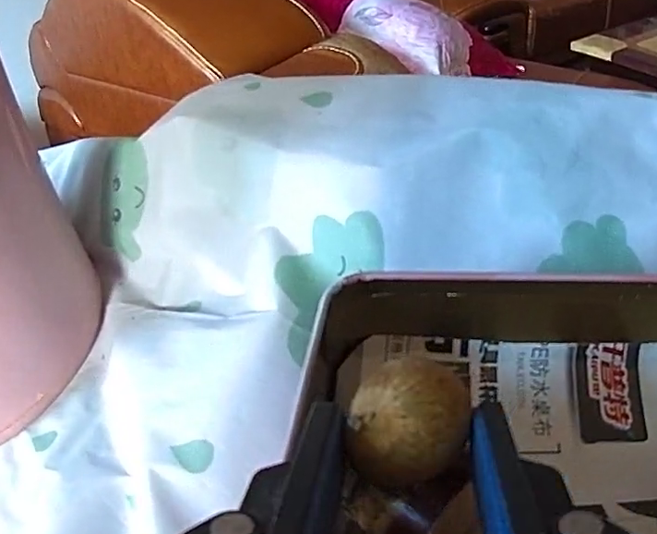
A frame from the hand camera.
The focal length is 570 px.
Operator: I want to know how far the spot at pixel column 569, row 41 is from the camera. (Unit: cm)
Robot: 210.5
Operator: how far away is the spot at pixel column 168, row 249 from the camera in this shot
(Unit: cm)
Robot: 24.0
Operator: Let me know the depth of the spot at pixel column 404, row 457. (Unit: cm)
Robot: 10.8
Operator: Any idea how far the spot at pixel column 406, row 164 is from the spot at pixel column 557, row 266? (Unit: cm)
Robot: 6.7
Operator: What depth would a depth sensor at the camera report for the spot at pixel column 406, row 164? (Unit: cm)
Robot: 20.6
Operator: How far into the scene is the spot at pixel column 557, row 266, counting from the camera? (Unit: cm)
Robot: 18.9
